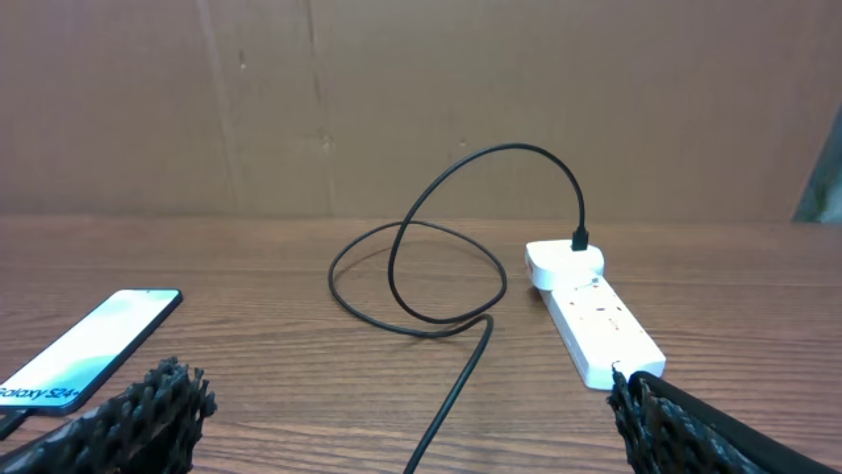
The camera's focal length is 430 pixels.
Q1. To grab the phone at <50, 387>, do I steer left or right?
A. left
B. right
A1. A

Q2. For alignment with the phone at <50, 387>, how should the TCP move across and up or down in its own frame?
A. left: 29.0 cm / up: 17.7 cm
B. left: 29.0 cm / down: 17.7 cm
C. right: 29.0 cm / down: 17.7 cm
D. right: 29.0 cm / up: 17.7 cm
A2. B

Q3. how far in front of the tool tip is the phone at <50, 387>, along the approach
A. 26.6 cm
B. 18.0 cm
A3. B

